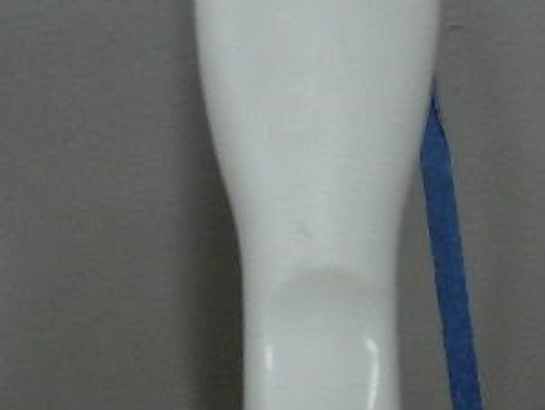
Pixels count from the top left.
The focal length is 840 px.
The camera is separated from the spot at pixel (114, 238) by 28 centimetres.
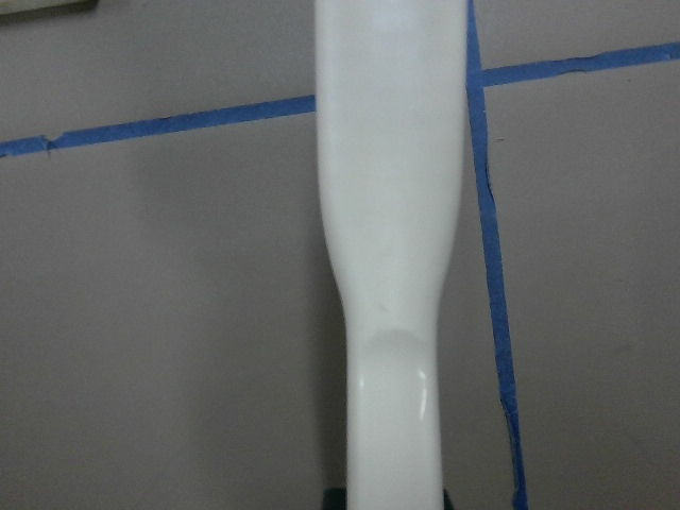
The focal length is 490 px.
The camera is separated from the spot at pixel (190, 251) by 31 centimetres.
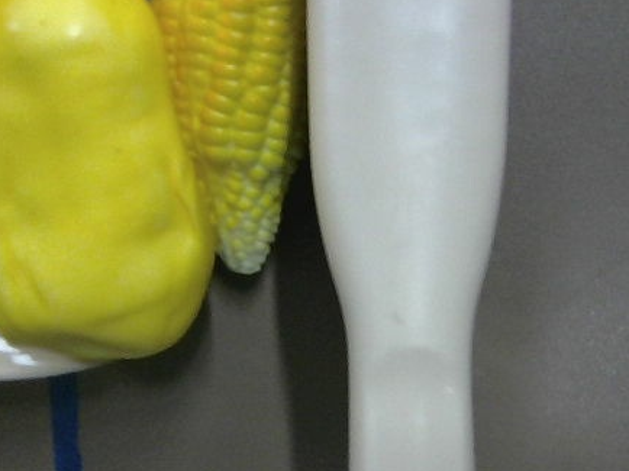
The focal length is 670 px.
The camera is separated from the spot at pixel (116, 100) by 16 centimetres.
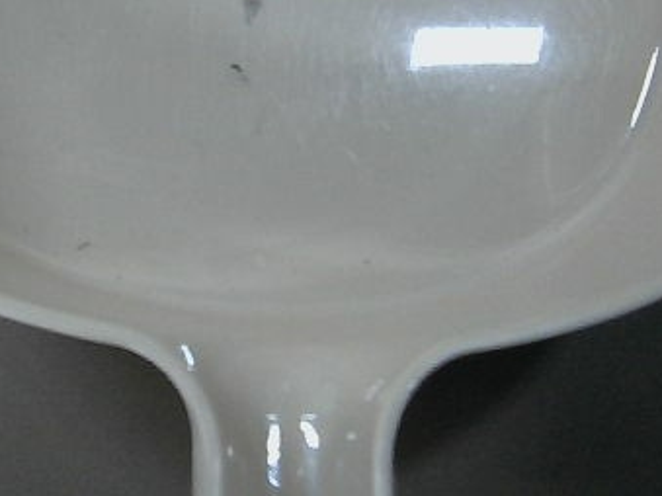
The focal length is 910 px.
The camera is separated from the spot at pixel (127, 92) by 20 centimetres.
